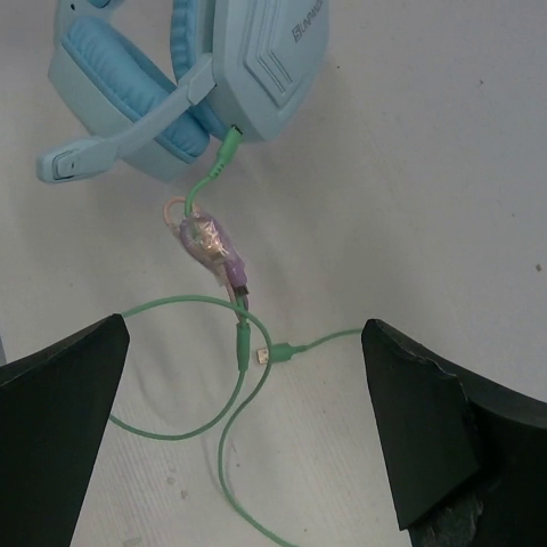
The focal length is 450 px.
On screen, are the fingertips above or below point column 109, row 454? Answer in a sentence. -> In the image, the fingertips are above point column 109, row 454.
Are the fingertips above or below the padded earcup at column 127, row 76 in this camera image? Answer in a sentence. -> In the camera image, the fingertips are below the padded earcup at column 127, row 76.
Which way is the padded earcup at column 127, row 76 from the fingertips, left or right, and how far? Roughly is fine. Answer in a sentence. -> To be in line with the padded earcup at column 127, row 76, the fingertips should slide 6cm to the left.
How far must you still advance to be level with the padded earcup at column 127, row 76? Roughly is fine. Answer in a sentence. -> The axial distance from the jaws to the padded earcup at column 127, row 76 is 14cm.
